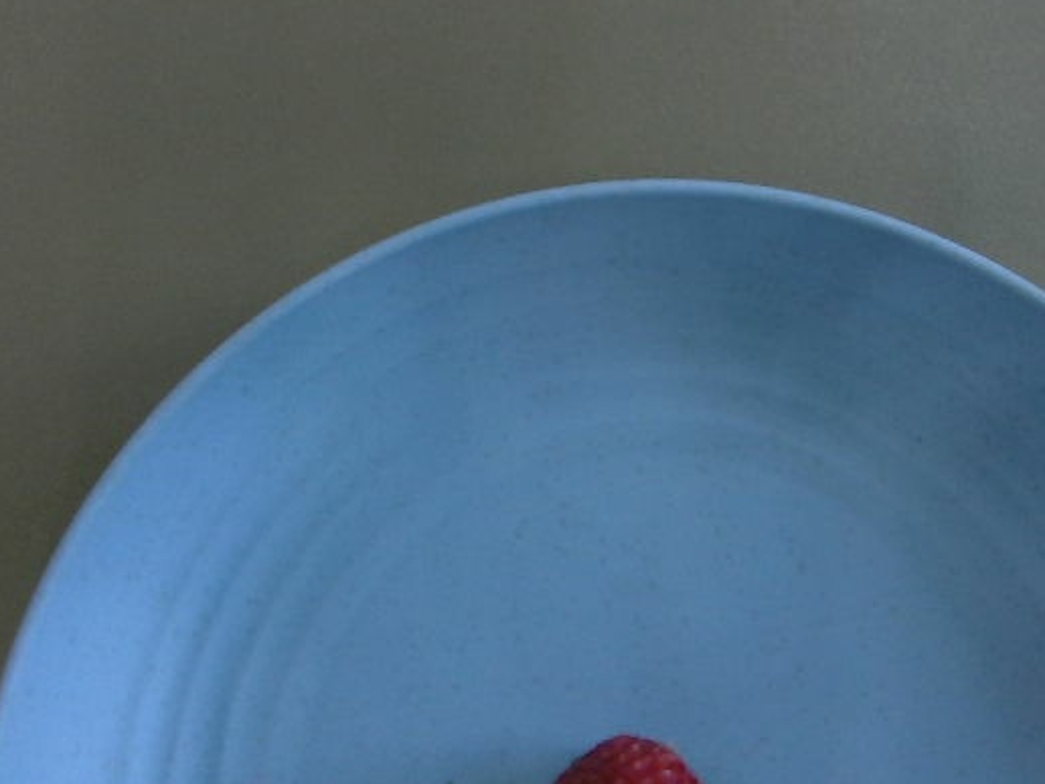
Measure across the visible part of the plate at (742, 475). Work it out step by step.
Physical size ≈ 10.2 cm
Opposite edges: (592, 185), (592, 742)
Size in pixels = 742 - 185 = 557 px
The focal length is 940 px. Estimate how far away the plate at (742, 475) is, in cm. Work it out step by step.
Distance = focal length * physical size / size in pixels = 940 * 10.2 / 557 = 17.2 cm
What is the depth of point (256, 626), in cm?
17.6
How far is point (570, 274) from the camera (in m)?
0.176
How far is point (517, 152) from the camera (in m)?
0.202
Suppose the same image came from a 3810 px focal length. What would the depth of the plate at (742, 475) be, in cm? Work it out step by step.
Distance = focal length * physical size / size in pixels = 3810 * 10.2 / 557 = 69.8 cm
